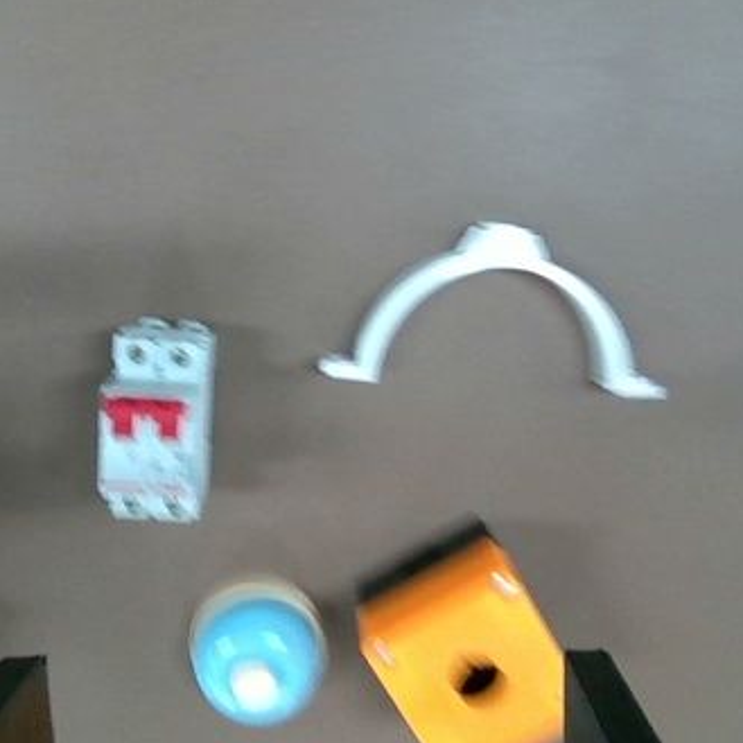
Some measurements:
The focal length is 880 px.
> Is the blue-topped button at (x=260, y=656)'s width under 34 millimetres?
no
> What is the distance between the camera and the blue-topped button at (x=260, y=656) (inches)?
roughly 15.4 inches
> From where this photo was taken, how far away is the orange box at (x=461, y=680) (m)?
roughly 0.378 metres
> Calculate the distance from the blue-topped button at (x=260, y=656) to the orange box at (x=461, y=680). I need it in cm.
roughly 9.0 centimetres
